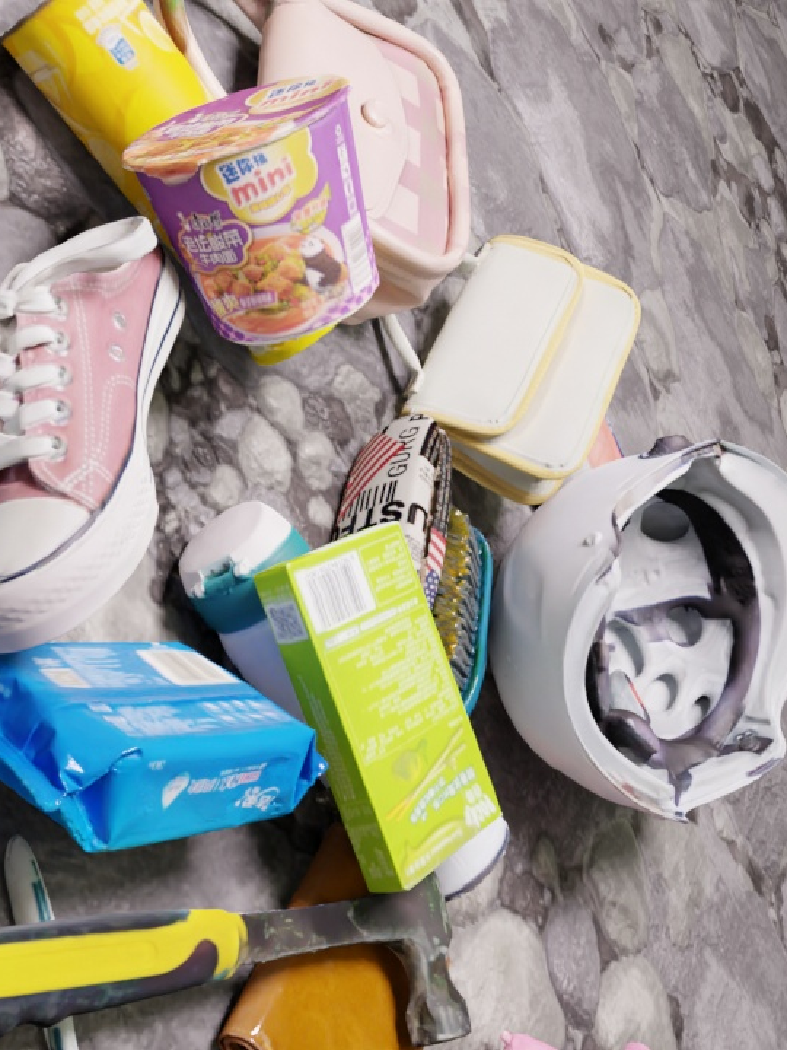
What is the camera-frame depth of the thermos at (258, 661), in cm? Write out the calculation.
Edges: (210, 520), (472, 887)
Real size across the line of sight ~ 22.9 cm
Size in pixels = sqrt((472 - 210)**2 + (887 - 520)**2) = 451 px
Focal length ~ 1340 px
Distance = focal length * real size / size in pixels = 1340 * 22.9 / 451 = 68.0 cm
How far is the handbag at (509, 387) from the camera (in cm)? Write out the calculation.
Edges: (576, 258), (468, 477)
Real size across the line of sight ~ 16.0 cm
Size in pixels = sqrt((576 - 468)**2 + (477 - 258)**2) = 244 px
Distance = focal length * real size / size in pixels = 1340 * 16.0 / 244 = 87.9 cm
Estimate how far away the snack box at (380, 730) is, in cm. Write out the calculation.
Edges: (322, 550), (441, 885)
Real size across the line of sight ~ 16.7 cm
Size in pixels = sqrt((441 - 322)**2 + (885 - 550)**2) = 356 px
Distance = focal length * real size / size in pixels = 1340 * 16.7 / 356 = 62.9 cm
